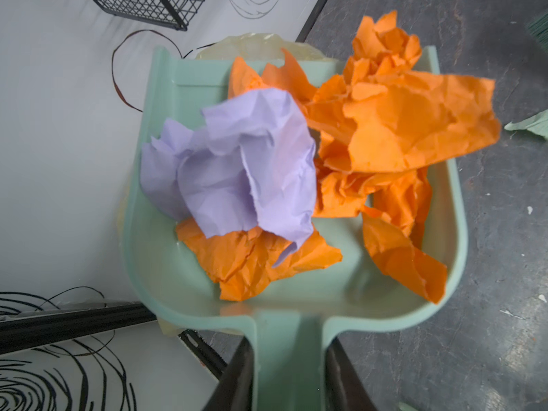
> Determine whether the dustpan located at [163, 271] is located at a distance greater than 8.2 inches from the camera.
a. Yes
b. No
b
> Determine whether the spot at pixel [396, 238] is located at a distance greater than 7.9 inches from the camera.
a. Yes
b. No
b
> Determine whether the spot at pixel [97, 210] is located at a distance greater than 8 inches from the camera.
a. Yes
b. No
a
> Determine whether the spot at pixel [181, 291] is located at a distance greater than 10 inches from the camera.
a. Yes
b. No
b
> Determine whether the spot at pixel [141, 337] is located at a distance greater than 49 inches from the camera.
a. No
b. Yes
a
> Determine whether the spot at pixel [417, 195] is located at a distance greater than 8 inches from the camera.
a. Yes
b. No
b
